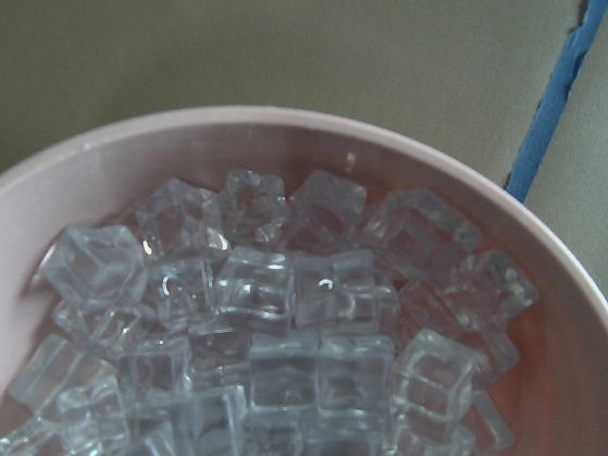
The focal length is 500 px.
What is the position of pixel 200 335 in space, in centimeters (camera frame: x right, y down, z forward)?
(-3.4, 3.6, 16.7)

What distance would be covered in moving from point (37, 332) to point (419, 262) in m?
0.132

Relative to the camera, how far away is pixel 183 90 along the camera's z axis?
20.4 centimetres

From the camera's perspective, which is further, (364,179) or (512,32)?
(512,32)

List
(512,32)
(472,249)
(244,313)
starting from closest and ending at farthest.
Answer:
(472,249) → (244,313) → (512,32)

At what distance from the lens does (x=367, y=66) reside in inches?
7.90

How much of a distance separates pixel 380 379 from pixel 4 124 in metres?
0.179

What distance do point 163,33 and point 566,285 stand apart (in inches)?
6.69

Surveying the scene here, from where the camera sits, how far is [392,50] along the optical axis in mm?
199

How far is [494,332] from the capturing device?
153mm

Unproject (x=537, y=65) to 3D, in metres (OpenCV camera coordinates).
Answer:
(0.093, -0.065, 0.199)

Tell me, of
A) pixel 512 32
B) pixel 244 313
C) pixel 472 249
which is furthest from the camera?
pixel 512 32

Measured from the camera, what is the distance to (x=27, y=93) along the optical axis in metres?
0.206

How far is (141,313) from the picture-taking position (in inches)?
6.65

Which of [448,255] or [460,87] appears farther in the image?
[460,87]

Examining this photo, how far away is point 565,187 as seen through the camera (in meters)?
0.207

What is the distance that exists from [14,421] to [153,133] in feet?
0.409

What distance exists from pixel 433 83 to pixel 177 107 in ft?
0.340

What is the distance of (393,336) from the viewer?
16.0 cm

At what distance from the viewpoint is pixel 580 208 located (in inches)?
8.20

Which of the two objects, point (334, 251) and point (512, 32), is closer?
point (334, 251)

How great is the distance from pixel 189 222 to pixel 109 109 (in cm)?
7.5

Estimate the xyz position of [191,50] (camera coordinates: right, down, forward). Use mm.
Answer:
(-44, -71, 201)
